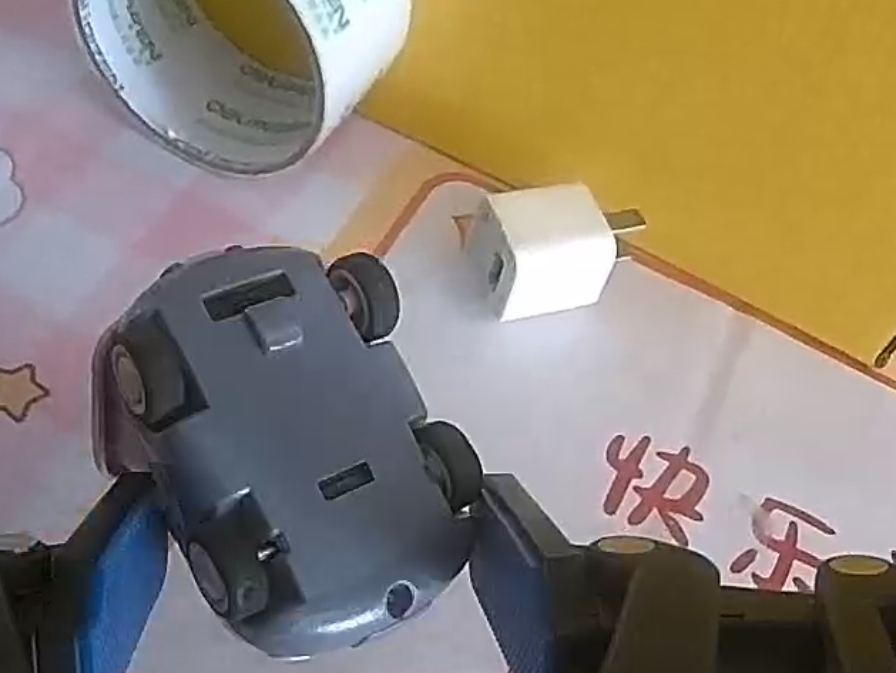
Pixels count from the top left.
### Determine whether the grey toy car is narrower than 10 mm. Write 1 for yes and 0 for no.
0

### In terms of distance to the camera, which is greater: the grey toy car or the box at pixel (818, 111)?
The box.

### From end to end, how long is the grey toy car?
53 mm.

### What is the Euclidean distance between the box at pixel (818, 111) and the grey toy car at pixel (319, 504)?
165 mm.

